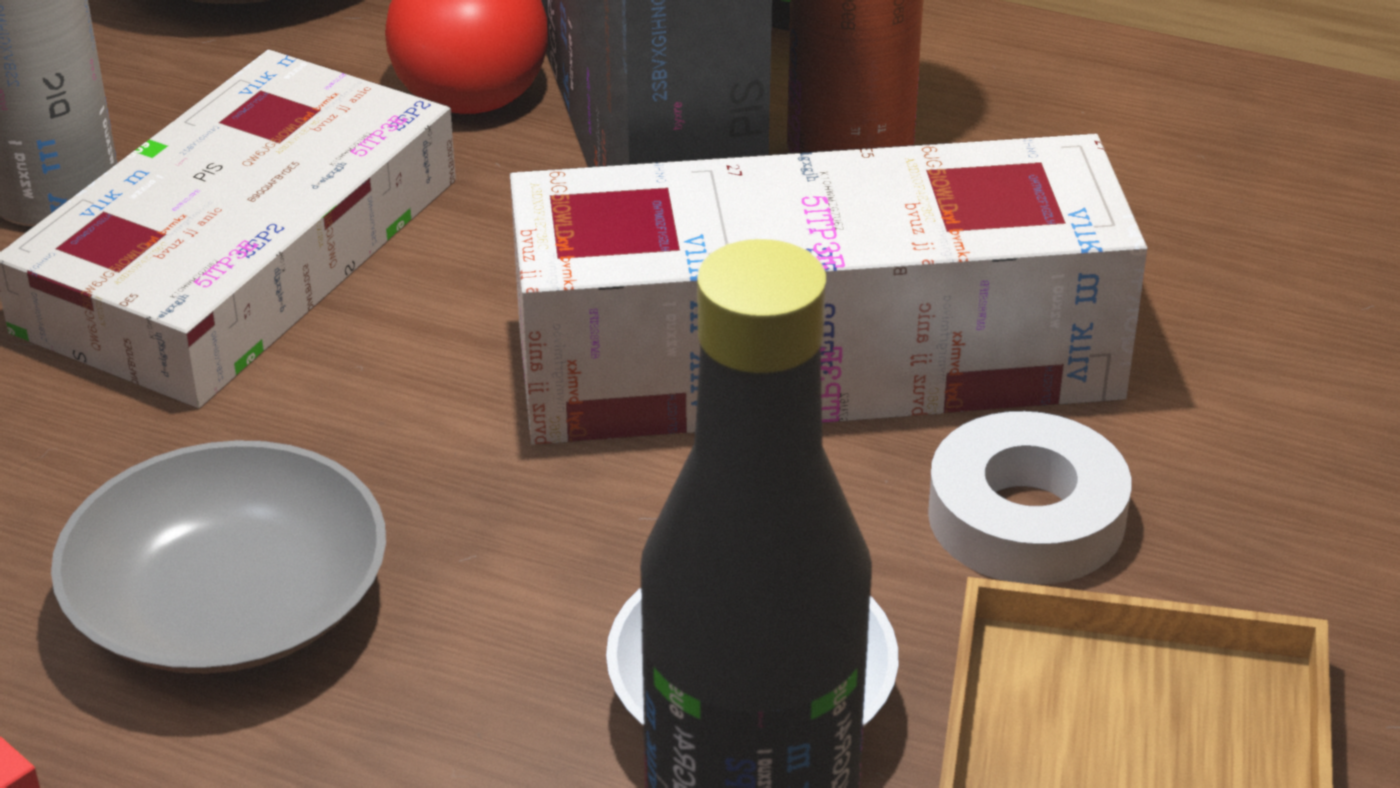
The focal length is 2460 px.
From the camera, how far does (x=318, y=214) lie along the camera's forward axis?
3.055ft

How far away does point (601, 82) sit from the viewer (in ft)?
3.122

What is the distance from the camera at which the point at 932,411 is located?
0.895 meters

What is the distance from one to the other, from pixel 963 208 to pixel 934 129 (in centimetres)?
17.3

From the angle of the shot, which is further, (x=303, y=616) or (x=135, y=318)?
(x=135, y=318)

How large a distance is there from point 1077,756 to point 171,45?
0.553 m

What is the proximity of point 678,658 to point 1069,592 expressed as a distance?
0.705 ft

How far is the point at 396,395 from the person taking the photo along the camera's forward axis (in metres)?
0.905

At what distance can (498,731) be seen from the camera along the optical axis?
776mm

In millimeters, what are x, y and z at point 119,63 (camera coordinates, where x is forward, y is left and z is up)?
(1083, 256, 146)

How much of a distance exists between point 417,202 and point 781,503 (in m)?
0.426

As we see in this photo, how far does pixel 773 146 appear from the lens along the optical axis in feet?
3.386

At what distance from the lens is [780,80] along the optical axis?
1072 mm

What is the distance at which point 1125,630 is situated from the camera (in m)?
0.803

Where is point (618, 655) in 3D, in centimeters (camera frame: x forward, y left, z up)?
(77.2, 2.6, -8.2)

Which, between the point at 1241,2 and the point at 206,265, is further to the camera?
the point at 1241,2

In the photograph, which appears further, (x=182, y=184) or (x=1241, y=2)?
(x=1241, y=2)

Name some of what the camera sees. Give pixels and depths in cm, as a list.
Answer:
- bowl [219, 556]: 83.3 cm
